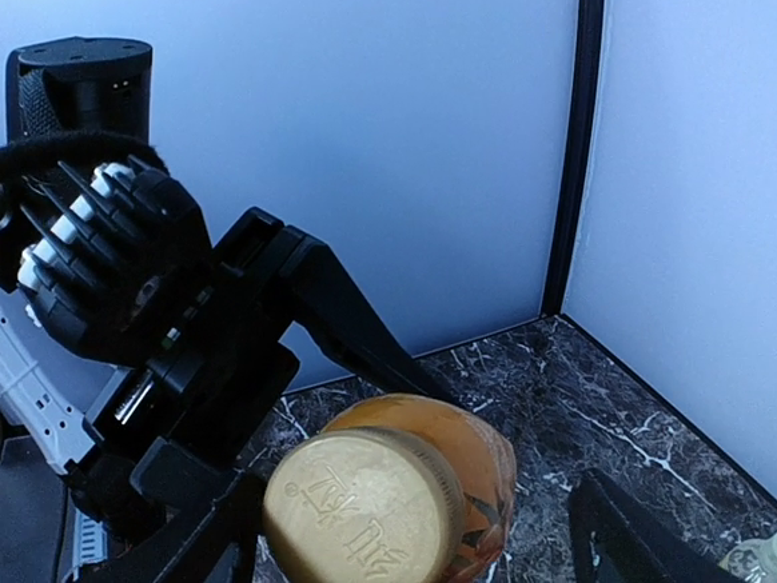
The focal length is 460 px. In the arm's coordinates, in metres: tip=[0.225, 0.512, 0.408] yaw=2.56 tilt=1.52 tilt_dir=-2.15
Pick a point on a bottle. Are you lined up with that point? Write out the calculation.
Bottle: at (757, 562)
Spot straight below the gripper: (416, 495)
Error right in the image ≈ 0.263 m
Error up in the image ≈ 0.034 m (measured in the arm's xy plane; from this camera angle, the point appears below the landing spot)
Image right, in the arm's axes = (cos(yaw), sin(yaw)) = (cos(2.56), sin(2.56)) = (-0.836, 0.549)
Image up, in the arm's axes = (-sin(yaw), cos(yaw)) = (-0.549, -0.836)
Move = error right × image right + error up × image up = 0.263 × (-0.836, 0.549) + 0.034 × (-0.549, -0.836) = (-0.239, 0.116) m
New position = tip + move = (0.225, 0.512) + (-0.239, 0.116) = (-0.014, 0.628) m
Distance to move = √((-0.239)² + 0.116²) = 0.266 m
Lined up (within 0.02 m)? 0.266 ≥ 0.02, so no
